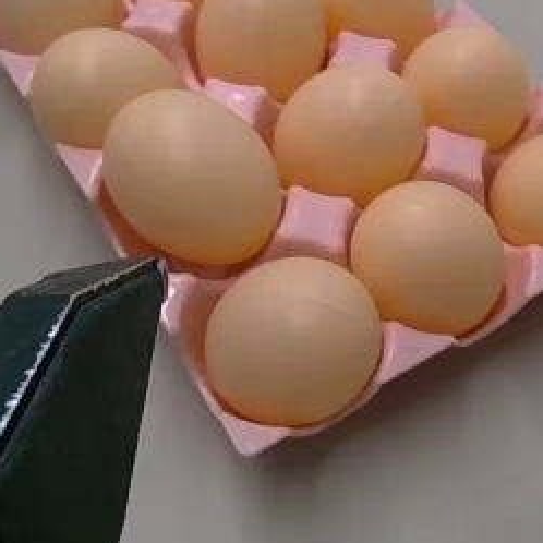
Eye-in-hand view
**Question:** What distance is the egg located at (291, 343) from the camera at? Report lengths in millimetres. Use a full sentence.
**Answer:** The egg located at (291, 343) has a depth from the camera of 190 millimetres.

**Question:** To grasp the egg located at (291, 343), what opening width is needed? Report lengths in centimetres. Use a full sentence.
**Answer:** The width across the egg located at (291, 343) works out to 4.2 centimetres.

